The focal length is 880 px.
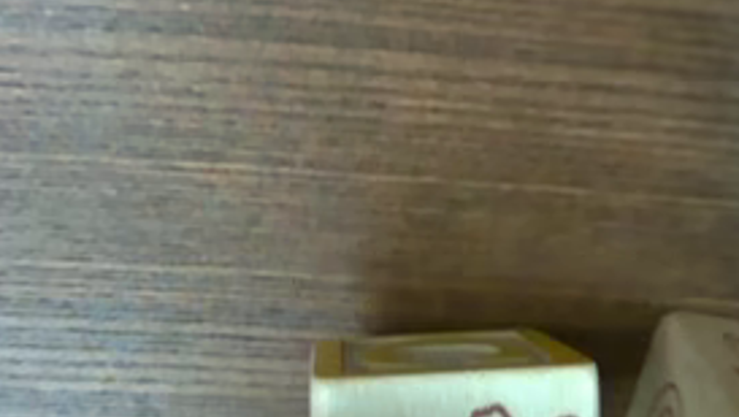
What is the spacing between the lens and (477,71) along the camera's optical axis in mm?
115

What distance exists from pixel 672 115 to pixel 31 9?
84 mm

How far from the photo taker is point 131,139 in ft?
0.40

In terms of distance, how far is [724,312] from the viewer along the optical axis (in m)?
0.12

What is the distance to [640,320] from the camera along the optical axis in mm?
123

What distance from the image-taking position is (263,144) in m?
0.12

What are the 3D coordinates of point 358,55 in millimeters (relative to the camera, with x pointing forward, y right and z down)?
(116, -1, -20)

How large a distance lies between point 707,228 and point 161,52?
0.254ft

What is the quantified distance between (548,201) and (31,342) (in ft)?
0.25

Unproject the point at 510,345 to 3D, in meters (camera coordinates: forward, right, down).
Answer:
(0.108, 0.018, 0.017)

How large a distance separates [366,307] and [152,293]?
0.03 metres

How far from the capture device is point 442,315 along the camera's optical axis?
0.12 metres

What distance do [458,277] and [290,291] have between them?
0.93 inches

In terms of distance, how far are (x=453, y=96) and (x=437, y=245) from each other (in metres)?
0.02

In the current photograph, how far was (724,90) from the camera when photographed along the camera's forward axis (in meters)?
0.11

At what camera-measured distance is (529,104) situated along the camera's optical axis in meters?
0.12

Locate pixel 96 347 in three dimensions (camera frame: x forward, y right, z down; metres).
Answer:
(0.131, -0.039, 0.020)

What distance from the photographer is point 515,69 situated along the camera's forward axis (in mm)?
114
